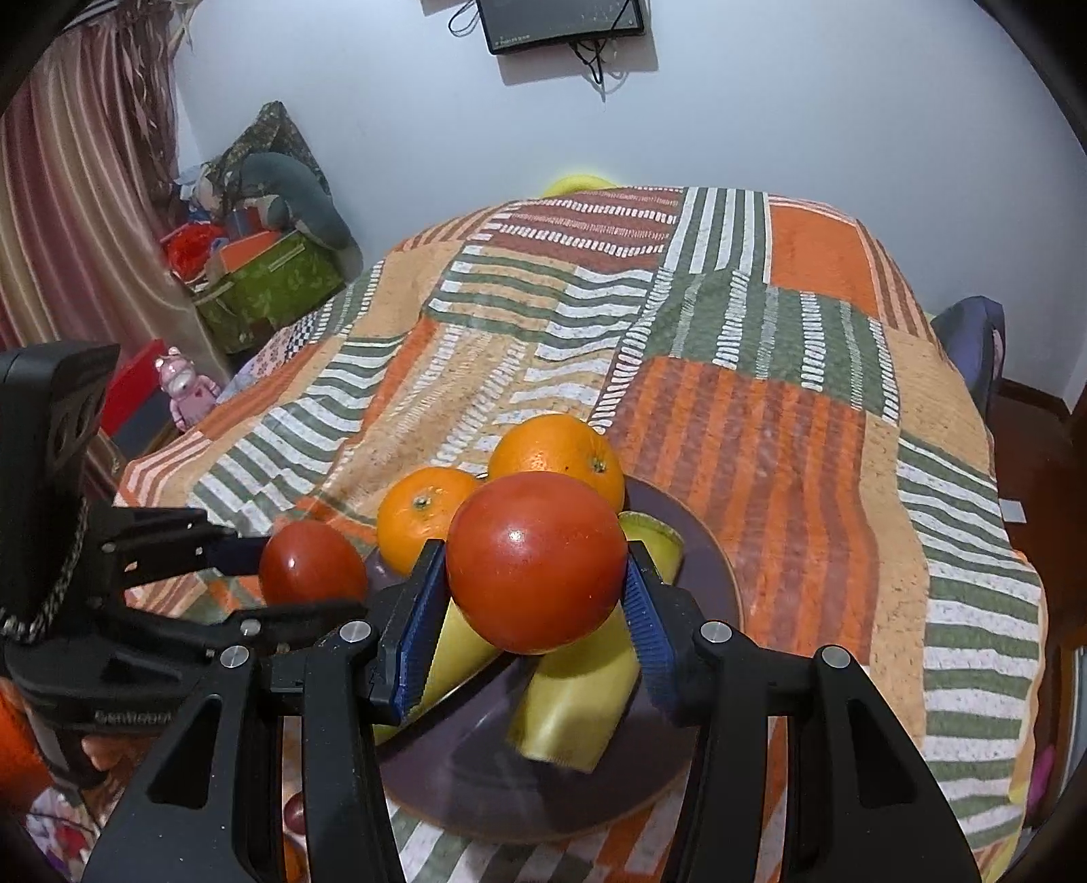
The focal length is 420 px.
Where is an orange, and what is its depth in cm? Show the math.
Pixel: (549, 443)
Opposite edges: (501, 439), (622, 470)
Size in pixels = sqrt((622 - 501)^2 + (470 - 439)^2) = 125 px
Real size: about 5.8 cm
Depth = focal length * real size / size in pixels = 420 * 5.8 / 125 = 19.5 cm
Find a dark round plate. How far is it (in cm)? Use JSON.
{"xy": [454, 771], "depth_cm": 13.5}
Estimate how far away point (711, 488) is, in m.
0.227
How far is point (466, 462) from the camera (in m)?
0.282
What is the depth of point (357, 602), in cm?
14.1
